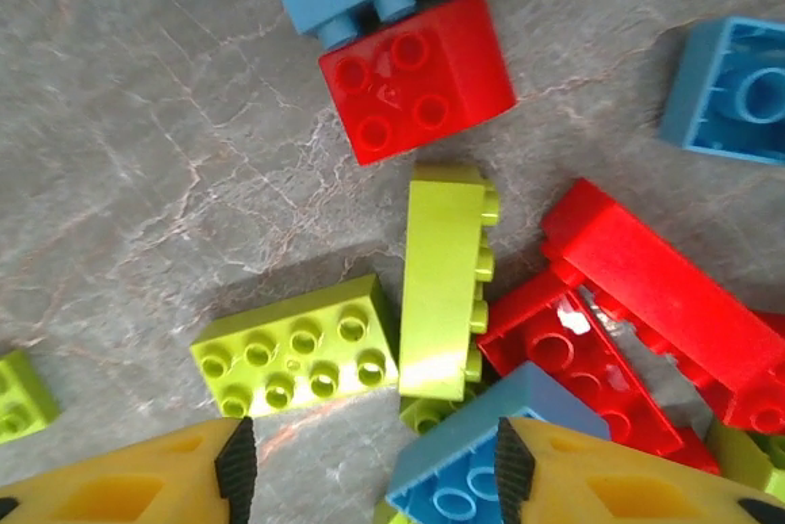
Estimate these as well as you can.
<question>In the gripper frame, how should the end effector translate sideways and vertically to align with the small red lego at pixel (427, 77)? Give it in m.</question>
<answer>The in-plane displacement from the gripper axis to the small red lego at pixel (427, 77) amounts to 0.014 metres right and 0.050 metres up.</answer>
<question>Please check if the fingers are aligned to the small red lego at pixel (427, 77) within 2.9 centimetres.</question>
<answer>Nope.</answer>
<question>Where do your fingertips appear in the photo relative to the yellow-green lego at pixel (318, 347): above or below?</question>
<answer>In the photo, the fingertips are below the yellow-green lego at pixel (318, 347).</answer>
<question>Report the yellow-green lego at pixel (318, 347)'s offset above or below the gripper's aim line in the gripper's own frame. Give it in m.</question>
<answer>The gripper's vertical error to the yellow-green lego at pixel (318, 347), expressed in its own frame, is 0.030 metres down.</answer>
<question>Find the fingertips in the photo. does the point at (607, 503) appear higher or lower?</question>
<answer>In the photo, the point at (607, 503) appears lower than the fingertips.</answer>
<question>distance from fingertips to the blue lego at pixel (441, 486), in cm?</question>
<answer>The blue lego at pixel (441, 486) is 8.1 centimetres away.</answer>
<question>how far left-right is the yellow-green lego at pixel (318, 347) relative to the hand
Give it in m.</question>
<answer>About 0.018 metres left, I think.</answer>
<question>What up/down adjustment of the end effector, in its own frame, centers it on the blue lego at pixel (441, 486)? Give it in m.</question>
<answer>The TCP, moving up or down in the tool frame to center on the blue lego at pixel (441, 486), needs to go 0.065 metres down.</answer>
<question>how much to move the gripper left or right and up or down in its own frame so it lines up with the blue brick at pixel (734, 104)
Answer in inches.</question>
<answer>To line the gripper up with the blue brick at pixel (734, 104) in its own frame, it should move 3.5 inches right and 1.8 inches up.</answer>
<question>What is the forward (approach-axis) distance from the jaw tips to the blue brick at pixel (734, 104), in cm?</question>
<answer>Still 6.2 centimetres.</answer>
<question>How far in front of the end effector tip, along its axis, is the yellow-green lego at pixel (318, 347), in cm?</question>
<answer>6.6 centimetres forward.</answer>
